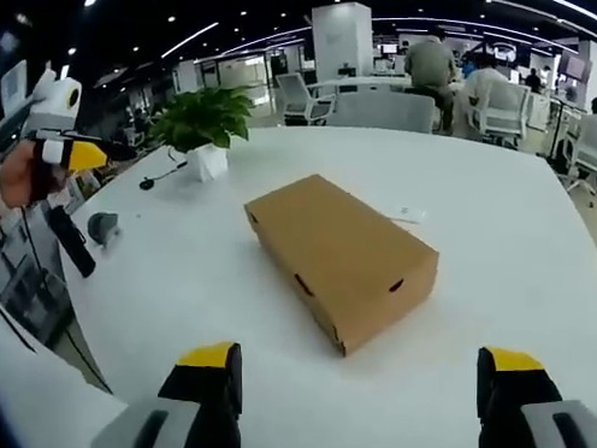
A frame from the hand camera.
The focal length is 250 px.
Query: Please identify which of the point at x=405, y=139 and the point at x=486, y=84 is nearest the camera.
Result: point at x=405, y=139
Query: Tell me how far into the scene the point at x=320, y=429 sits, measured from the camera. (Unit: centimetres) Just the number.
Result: 21
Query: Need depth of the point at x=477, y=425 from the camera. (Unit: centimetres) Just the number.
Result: 16
